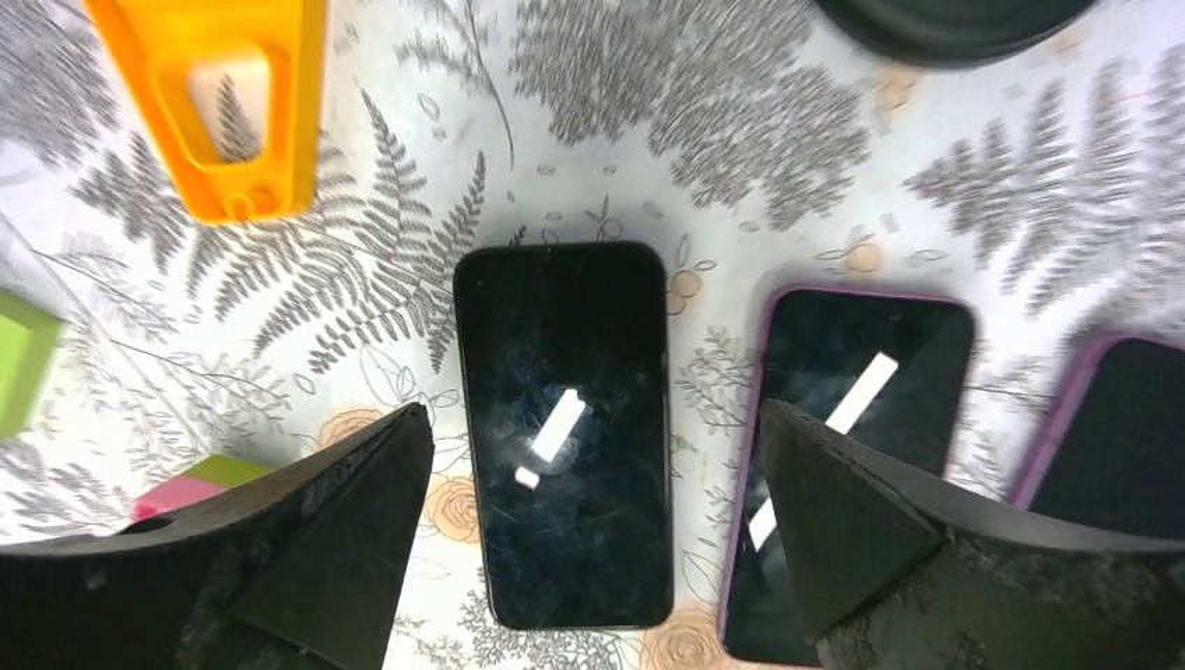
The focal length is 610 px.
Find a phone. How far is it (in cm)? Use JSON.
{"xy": [561, 306], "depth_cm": 20.3}
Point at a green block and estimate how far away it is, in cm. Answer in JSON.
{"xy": [31, 328], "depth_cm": 21.0}
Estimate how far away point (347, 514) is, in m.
0.100
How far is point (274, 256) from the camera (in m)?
0.212
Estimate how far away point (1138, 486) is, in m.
0.210
